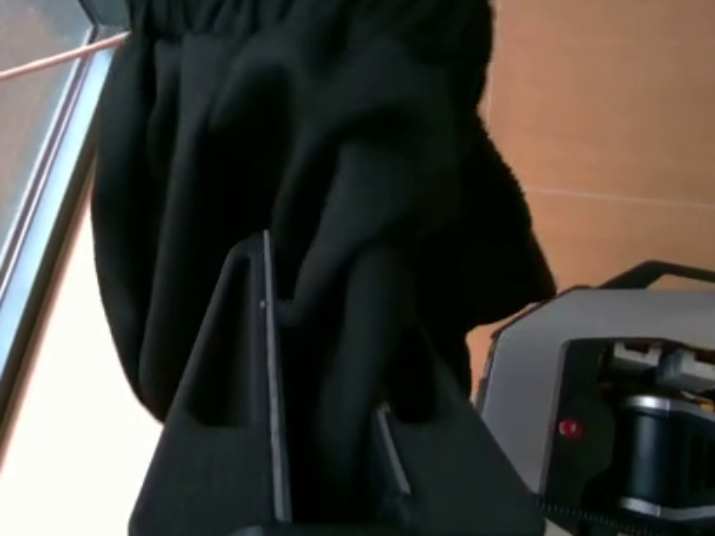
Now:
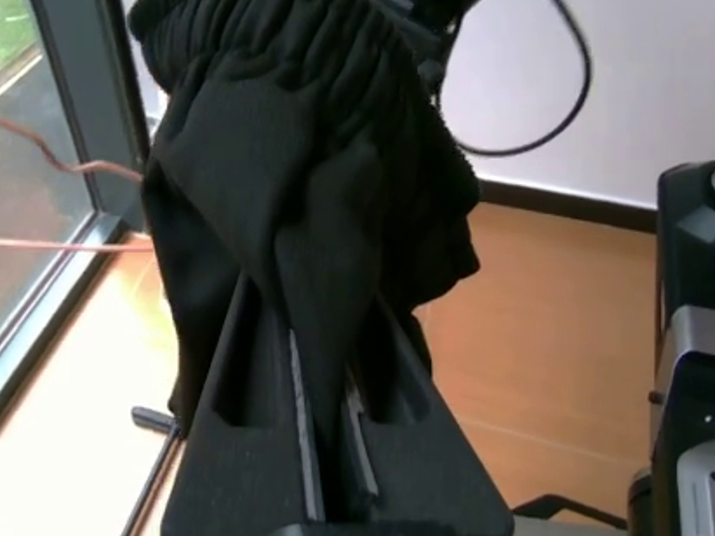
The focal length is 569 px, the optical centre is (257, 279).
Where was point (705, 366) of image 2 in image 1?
out of view
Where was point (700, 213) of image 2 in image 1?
out of view
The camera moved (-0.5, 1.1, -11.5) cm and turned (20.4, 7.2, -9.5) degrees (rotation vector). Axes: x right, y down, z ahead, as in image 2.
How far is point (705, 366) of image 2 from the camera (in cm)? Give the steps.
Match in image 1: out of view, so can't triangulate
Estimated depth ≈ 48.4 cm
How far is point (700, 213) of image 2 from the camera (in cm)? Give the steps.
Match in image 1: out of view, so can't triangulate
Estimated depth ≈ 58.7 cm
